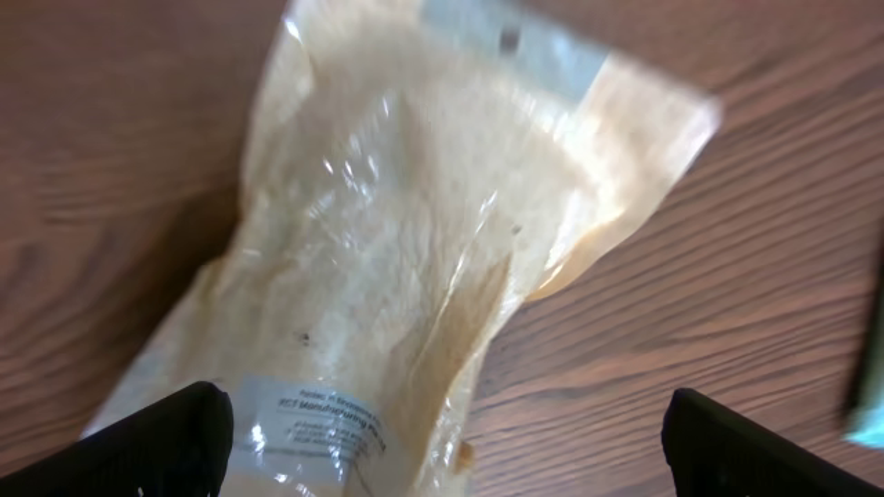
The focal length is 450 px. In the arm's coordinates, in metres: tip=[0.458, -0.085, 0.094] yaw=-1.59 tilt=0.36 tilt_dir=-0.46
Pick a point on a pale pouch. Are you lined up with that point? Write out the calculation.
Pale pouch: at (471, 145)
Where the gripper would land: (413, 329)
Offset right in the image ~ 0.020 m
Offset up in the image ~ 0.060 m
Image right, in the arm's axes = (cos(yaw), sin(yaw)) = (cos(-1.59), sin(-1.59)) = (-0.019, -1.000)
Image up, in the arm's axes = (-sin(yaw), cos(yaw)) = (1.000, -0.019)
Move = offset right * image right + offset up * image up = 0.020 * (-0.019, -1.000) + 0.060 * (1.000, -0.019) = (0.060, -0.021) m
Target = tip + move = (0.458, -0.085) + (0.060, -0.021) = (0.518, -0.106) m
Distance to move = sqrt(0.060**2 + (-0.021)**2) = 0.064 m
Lined up (within 0.02 m)? 0.064 >= 0.02, so no
